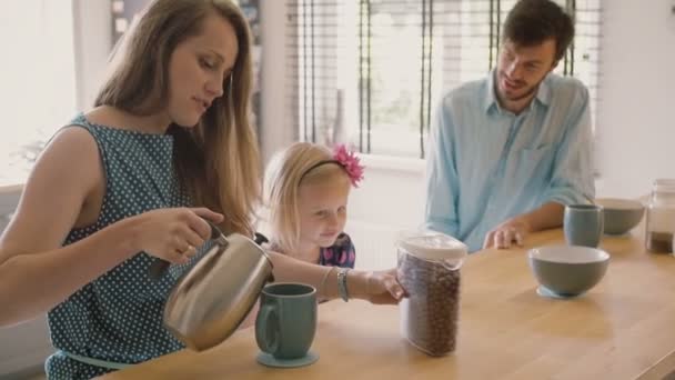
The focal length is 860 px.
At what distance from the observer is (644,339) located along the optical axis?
1.35 metres

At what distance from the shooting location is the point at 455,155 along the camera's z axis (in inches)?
98.8

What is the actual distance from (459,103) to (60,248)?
1496mm

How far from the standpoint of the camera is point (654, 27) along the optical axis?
3.09m

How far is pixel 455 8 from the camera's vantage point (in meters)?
3.67

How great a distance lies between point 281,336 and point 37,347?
1.80 meters

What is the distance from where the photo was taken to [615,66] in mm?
3199

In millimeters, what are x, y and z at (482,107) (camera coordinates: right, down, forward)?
(420, -240, 2492)

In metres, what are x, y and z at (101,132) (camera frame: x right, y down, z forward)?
(-0.39, -0.10, 1.43)

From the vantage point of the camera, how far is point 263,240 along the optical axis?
6.72ft

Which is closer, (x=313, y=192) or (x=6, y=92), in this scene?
(x=313, y=192)

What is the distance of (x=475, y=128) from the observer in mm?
2484

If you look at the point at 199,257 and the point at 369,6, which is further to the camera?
the point at 369,6

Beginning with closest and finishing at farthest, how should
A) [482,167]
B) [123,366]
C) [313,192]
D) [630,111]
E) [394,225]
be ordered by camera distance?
[123,366] < [313,192] < [482,167] < [630,111] < [394,225]

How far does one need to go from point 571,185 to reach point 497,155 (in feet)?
0.74

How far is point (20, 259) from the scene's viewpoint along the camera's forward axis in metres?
1.23

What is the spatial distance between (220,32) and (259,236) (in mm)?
616

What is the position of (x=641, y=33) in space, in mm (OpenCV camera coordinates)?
(1100, -565, 3115)

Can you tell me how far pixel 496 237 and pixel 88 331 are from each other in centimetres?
98

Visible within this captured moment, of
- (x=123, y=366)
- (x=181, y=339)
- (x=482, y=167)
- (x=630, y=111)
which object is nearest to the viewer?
(x=181, y=339)

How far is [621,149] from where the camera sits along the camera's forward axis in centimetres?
323

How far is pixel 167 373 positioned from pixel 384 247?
2773 mm

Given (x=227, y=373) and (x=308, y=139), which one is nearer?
(x=227, y=373)
